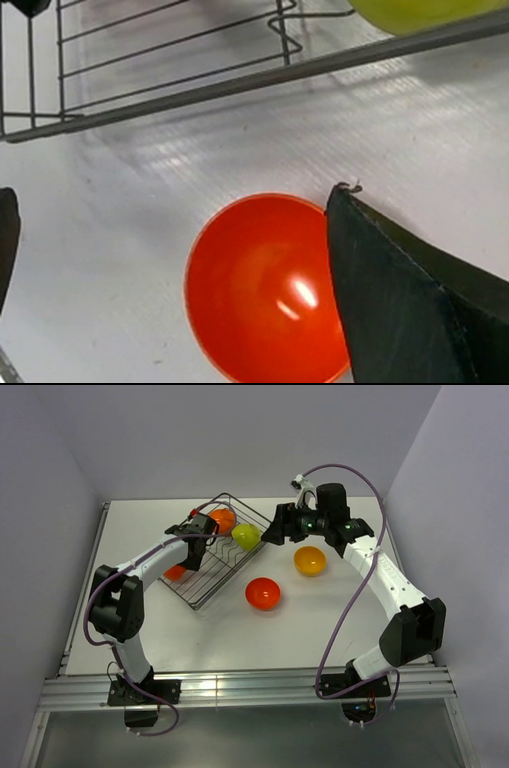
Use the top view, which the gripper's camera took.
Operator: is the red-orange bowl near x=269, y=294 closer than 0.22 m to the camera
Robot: No
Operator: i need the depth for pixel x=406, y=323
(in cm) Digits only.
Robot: 9.7
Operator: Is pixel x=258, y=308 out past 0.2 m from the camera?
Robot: Yes
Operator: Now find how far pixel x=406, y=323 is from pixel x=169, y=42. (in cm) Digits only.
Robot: 39.1
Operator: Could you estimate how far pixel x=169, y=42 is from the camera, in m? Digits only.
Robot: 0.453
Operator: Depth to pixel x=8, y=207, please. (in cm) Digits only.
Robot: 13.9
